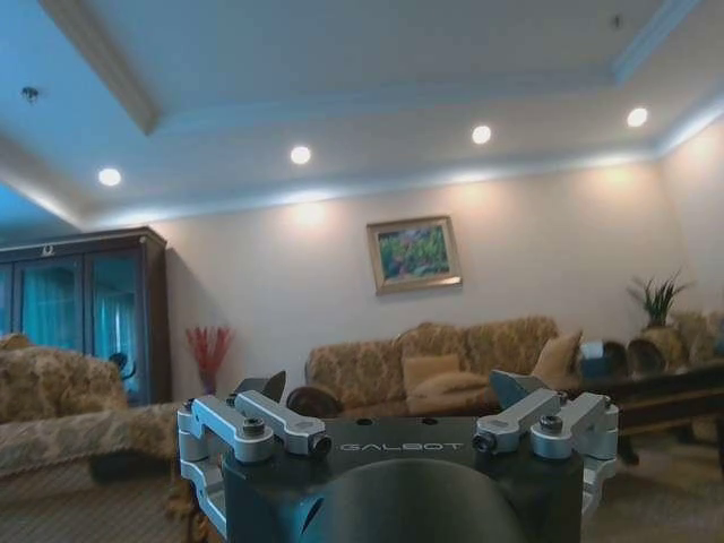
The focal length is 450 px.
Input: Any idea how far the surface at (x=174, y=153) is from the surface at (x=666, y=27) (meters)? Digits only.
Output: 3.55
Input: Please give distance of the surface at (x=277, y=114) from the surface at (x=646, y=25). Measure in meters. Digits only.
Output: 2.58
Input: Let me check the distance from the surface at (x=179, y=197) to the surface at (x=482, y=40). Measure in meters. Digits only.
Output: 2.91
